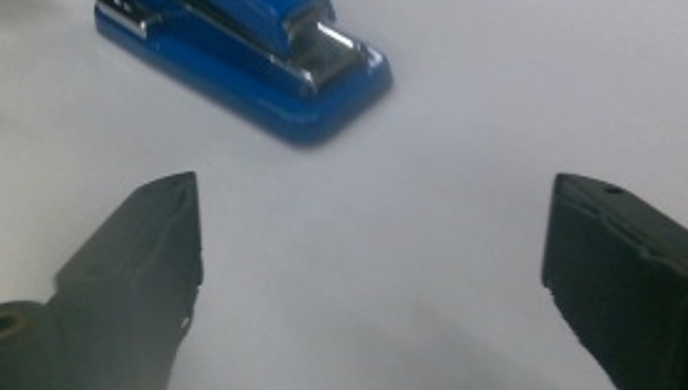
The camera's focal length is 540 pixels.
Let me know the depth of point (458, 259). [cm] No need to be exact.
15 cm
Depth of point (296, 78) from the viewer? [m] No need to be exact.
0.17 m
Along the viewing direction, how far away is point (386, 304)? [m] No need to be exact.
0.14 m
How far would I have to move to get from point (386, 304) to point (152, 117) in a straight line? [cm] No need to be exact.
11 cm
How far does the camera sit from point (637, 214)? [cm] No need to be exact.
8 cm
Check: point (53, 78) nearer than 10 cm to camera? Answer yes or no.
no
